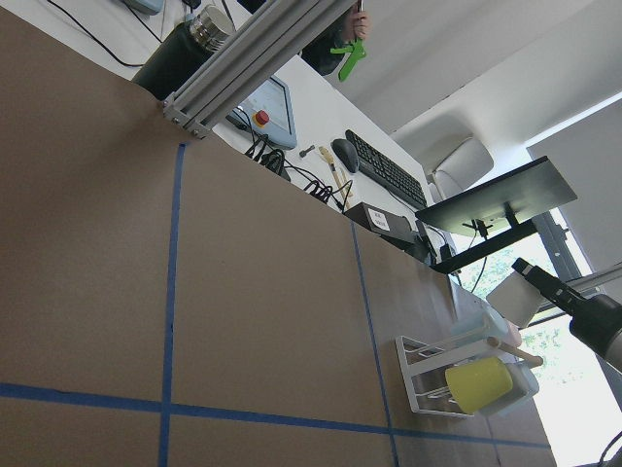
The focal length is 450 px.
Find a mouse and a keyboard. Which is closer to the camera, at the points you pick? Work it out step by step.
Mouse: at (344, 148), depth ~ 124.7 cm
Keyboard: at (376, 165), depth ~ 140.4 cm
Comparison: 124.7 < 140.4
Closer: mouse
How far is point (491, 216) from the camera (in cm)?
122.3
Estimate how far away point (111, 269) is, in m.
0.451
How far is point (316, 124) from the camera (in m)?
1.244
